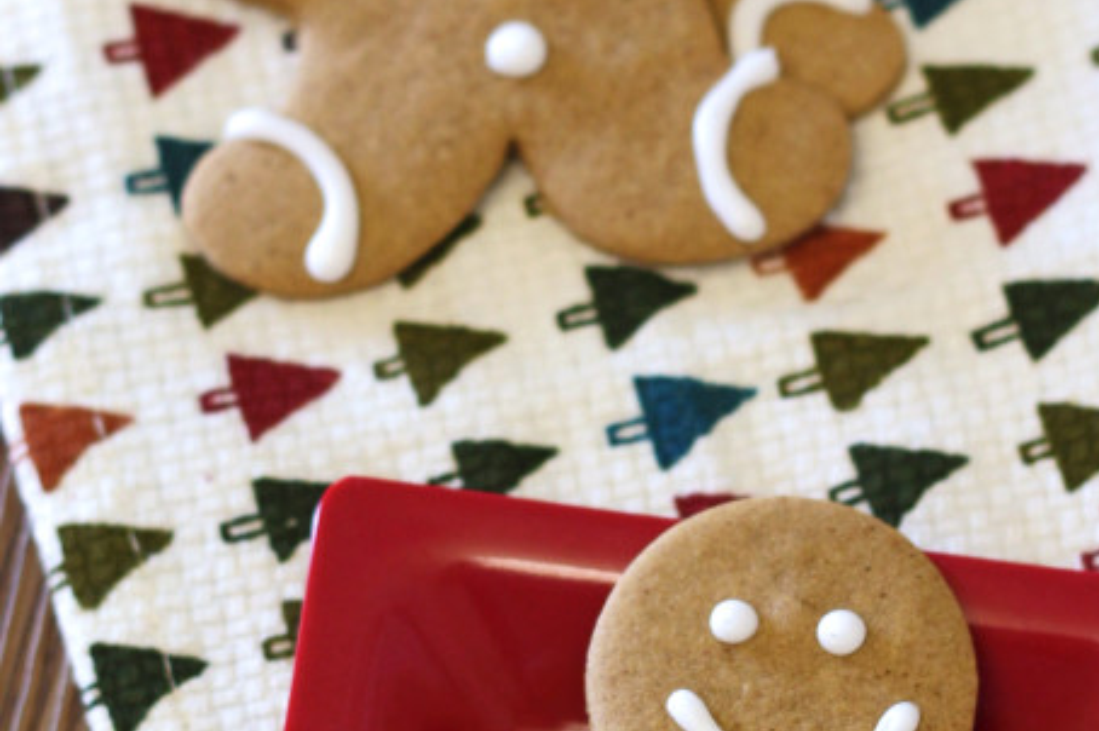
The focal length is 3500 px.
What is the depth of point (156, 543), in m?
0.574
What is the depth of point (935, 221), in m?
0.594
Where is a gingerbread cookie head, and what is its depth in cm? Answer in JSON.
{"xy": [787, 654], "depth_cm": 53.4}
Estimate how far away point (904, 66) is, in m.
0.600
